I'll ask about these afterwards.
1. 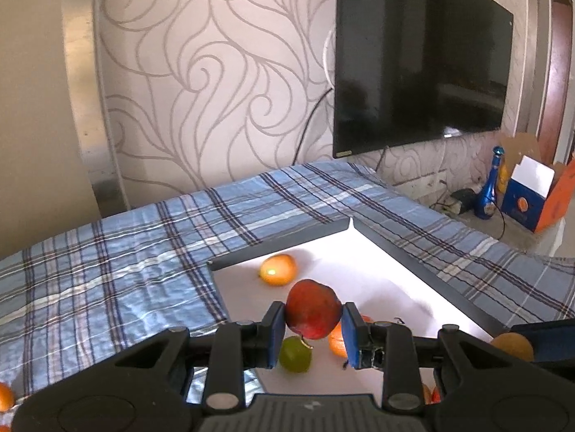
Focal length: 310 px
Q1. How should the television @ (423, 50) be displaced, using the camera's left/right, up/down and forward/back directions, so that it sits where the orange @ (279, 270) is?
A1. 32.1 centimeters left, 52.4 centimeters down and 36.5 centimeters back.

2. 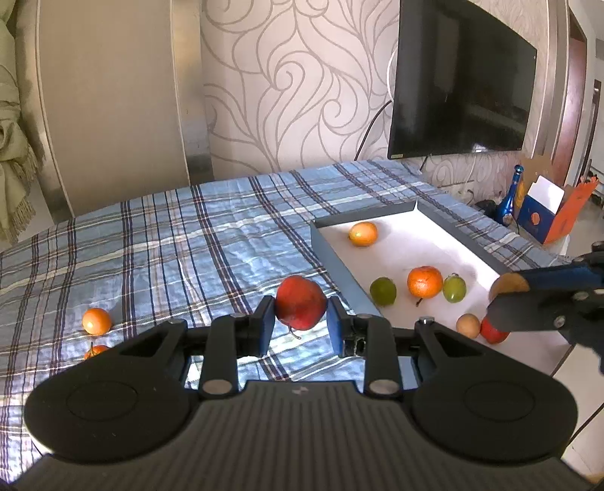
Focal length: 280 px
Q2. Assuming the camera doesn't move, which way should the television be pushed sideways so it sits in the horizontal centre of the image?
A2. Left.

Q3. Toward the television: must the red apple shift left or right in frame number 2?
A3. Right.

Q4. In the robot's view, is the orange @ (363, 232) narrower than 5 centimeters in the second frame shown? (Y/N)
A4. Y.

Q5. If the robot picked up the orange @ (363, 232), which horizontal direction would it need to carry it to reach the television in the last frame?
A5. Right.

